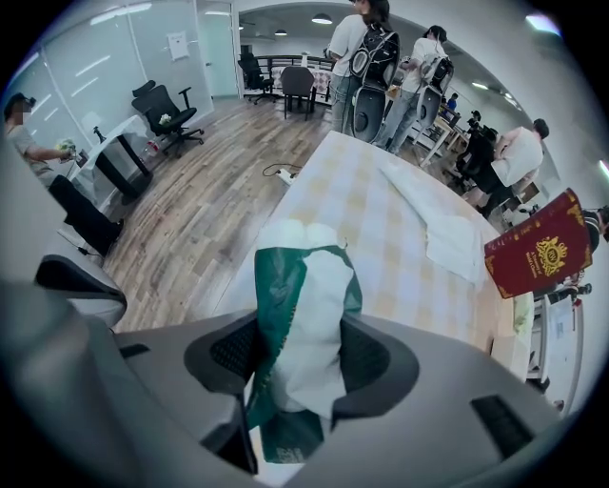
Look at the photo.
- quick q: the green plastic tissue pack at (299, 314) under 1 inch from the cam? Return JSON.
- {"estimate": false}
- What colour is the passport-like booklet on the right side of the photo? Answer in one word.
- Red
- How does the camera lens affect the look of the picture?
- The wide-angle lens bends straight lines into curves and leaves the corners dark.
- What's the camera depth reading for pixel (226, 306), in inches? Return JSON.
- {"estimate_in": 5.5}
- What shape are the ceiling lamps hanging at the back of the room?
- The hanging ceiling lamps look round, like shallow domes.
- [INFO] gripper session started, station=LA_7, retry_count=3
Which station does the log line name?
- The log line names station LA_7.
- depth of pixel (274, 277)
In inches, please. Return JSON.
- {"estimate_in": 3.3}
